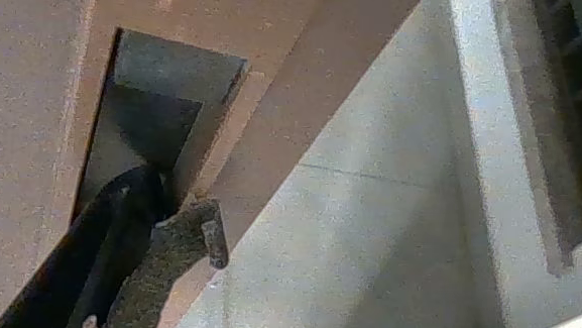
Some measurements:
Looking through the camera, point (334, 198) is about 1.36 meters away.
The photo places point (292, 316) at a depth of 1.23 meters.
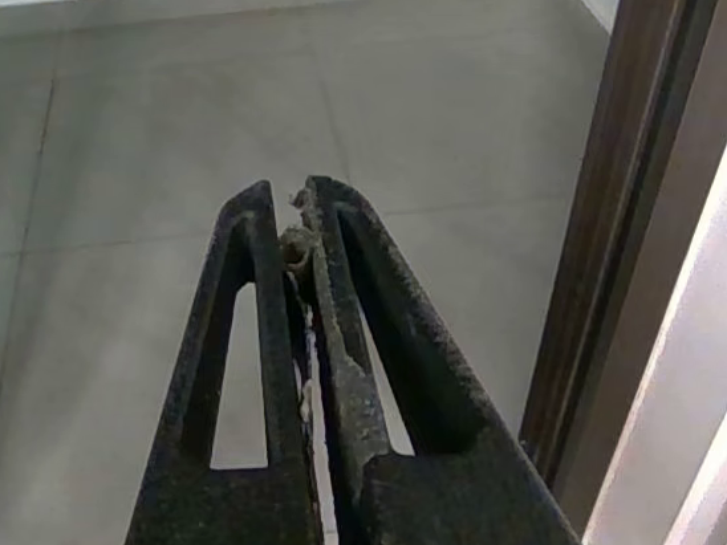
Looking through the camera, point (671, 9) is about 0.49 meters away.
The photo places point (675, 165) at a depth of 0.52 meters.
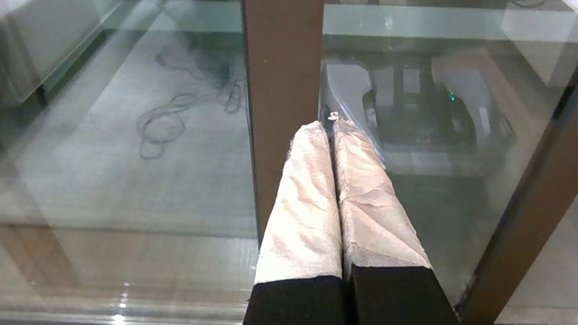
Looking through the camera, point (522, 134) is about 0.59 meters away.
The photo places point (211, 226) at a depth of 0.76 meters.
